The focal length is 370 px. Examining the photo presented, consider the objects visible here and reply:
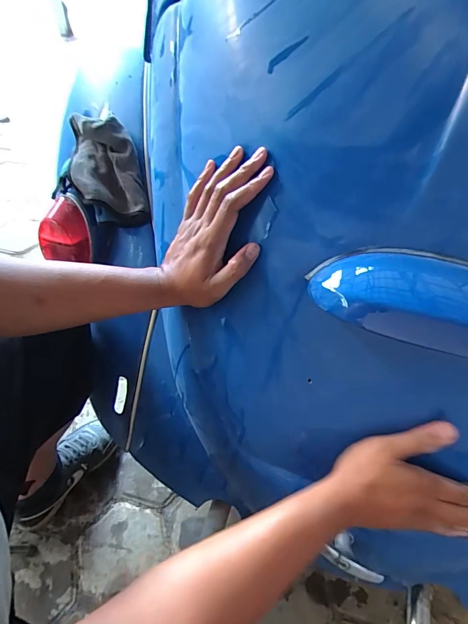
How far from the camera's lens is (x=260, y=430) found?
50.1cm

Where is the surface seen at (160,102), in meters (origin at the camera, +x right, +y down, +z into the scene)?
(-0.115, -0.325, 0.573)

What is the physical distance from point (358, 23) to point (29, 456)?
689 mm

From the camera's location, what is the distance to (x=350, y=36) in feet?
1.248

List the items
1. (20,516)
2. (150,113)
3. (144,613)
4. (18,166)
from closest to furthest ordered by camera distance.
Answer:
(144,613)
(150,113)
(20,516)
(18,166)

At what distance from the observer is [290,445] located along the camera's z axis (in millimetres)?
489

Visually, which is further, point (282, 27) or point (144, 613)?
point (282, 27)

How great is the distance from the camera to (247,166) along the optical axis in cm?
43.8

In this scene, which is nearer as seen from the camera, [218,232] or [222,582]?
[222,582]

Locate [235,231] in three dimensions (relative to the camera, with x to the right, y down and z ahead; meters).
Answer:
(0.002, -0.099, 0.453)

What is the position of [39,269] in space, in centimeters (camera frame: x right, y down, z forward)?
(-24.1, -5.2, 46.0)

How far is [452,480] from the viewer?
435 millimetres

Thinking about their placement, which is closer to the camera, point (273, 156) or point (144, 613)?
point (144, 613)

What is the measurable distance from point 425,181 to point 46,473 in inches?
33.47

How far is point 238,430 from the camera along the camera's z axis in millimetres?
517

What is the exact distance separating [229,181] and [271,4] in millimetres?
199

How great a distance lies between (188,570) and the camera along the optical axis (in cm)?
36.9

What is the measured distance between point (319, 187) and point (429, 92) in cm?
13.4

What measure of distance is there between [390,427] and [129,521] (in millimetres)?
687

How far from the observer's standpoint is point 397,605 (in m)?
0.766

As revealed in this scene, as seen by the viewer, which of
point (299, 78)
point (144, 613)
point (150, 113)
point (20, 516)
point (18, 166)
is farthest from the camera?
point (18, 166)

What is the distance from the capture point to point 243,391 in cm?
50.3

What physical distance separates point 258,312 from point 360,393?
15.8 centimetres
